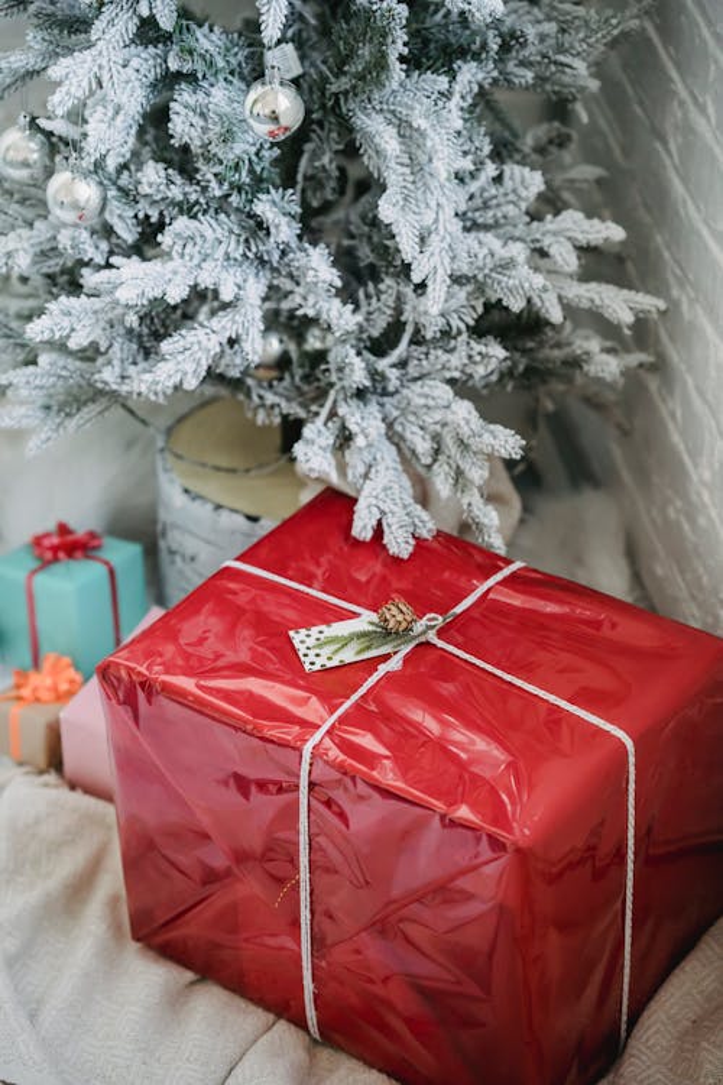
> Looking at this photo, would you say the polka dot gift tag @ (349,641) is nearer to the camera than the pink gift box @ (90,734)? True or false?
true
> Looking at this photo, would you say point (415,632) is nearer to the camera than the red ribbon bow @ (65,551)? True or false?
true
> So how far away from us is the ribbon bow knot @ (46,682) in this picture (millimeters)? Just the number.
1919
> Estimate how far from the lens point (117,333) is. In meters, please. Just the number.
1.786
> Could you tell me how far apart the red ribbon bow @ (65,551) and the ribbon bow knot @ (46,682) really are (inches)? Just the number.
5.9
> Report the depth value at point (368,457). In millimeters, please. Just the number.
1762
